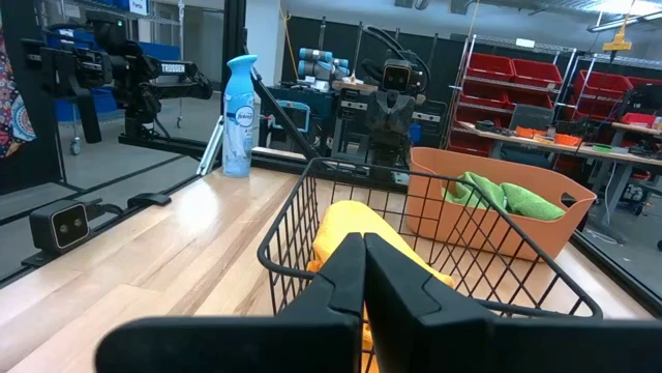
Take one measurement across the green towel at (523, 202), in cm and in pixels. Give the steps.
Physical span ≈ 8.7 cm
Opposite edges: (505, 193), (556, 219)
Apparent span = √((556 − 505)² + (219 − 193)²) = 57 px
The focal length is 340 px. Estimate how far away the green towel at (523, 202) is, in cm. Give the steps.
Depth = focal length × physical span / apparent span = 340 × 8.7 / 57 = 51.9 cm
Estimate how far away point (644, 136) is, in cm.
311.9
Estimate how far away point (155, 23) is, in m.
3.613
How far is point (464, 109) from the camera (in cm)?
363.7
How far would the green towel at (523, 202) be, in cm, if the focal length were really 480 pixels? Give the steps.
Depth = focal length × physical span / apparent span = 480 × 8.7 / 57 = 73.3 cm
